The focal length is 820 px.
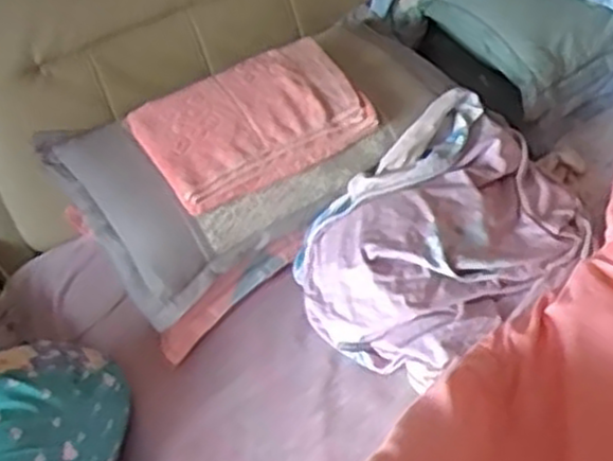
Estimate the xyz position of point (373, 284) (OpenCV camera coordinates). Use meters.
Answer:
(0.100, 0.080, 1.232)

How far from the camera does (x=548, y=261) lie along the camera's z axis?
128.3 centimetres

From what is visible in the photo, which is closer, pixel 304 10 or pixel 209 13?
pixel 209 13

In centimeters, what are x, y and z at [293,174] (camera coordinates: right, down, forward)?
(-2.0, -9.0, 131.3)

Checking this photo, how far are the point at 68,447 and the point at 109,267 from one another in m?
0.438

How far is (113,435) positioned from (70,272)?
0.384 meters

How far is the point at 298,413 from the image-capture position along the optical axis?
48.17 inches

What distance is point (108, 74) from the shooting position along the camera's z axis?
1.529 meters

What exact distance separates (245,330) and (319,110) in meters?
0.371

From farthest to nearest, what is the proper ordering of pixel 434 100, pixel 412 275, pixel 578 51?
pixel 578 51, pixel 434 100, pixel 412 275

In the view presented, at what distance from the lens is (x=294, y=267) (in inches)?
53.78

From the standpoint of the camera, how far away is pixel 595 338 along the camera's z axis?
110.6 cm

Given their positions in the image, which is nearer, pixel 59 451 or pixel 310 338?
pixel 59 451

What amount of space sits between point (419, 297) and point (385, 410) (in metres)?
0.171

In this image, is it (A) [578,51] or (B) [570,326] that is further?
(A) [578,51]

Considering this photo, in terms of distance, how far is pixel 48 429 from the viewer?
1093 mm

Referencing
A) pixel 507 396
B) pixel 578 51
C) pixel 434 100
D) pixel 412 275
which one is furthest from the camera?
pixel 578 51

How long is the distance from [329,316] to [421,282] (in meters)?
0.151

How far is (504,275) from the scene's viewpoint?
126.9 cm

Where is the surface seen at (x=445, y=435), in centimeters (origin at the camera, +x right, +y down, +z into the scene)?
(15.6, 22.8, 93.3)

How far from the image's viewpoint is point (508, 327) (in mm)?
1163

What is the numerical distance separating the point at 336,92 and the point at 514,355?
1.677 ft

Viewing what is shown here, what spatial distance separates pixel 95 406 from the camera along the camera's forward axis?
3.790ft
